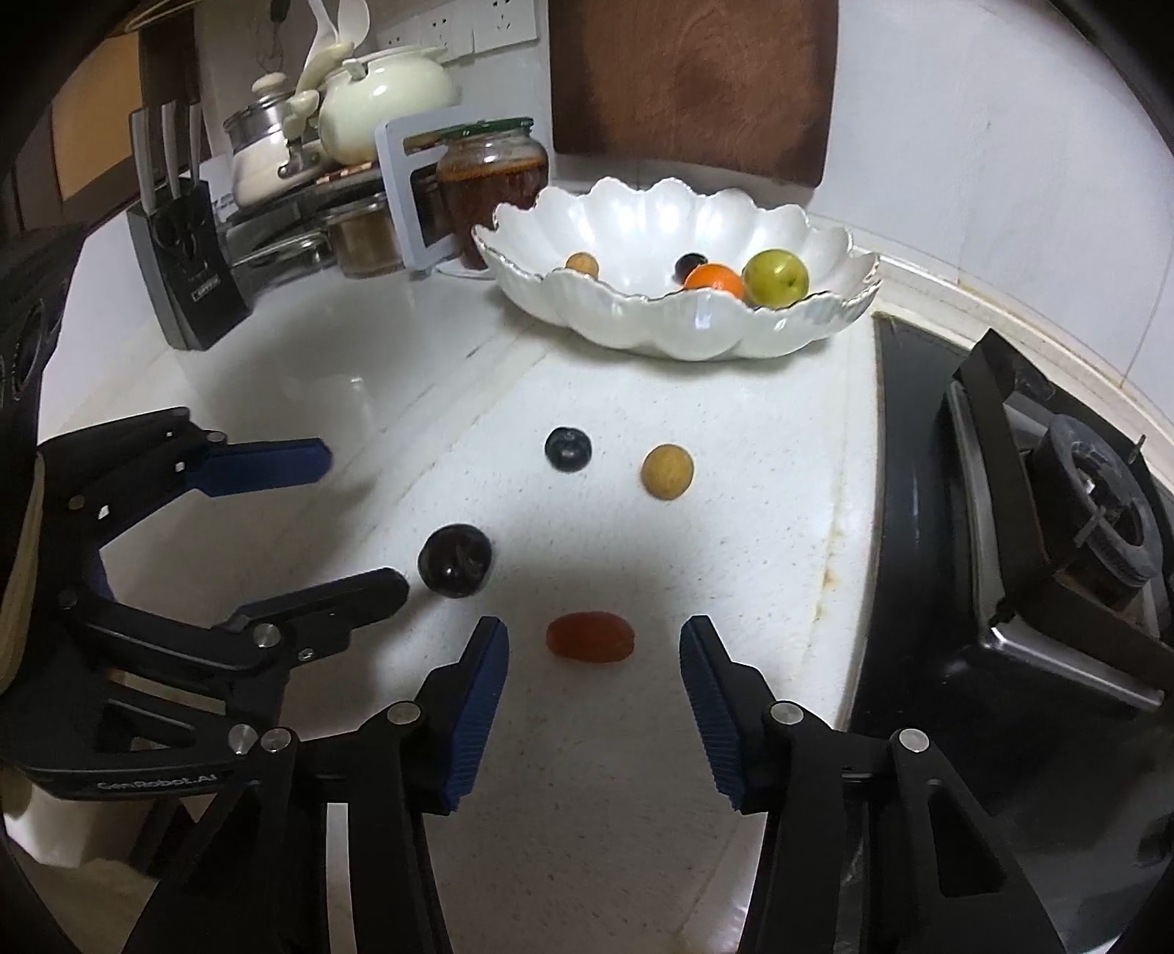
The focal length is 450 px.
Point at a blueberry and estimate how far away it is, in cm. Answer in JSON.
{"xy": [569, 448], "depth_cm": 20.3}
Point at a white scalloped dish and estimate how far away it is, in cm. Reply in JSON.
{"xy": [637, 233], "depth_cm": 36.2}
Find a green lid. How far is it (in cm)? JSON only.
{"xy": [483, 127], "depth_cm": 26.8}
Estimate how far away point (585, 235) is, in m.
0.353
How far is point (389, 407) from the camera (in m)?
0.251
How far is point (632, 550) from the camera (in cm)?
18.1
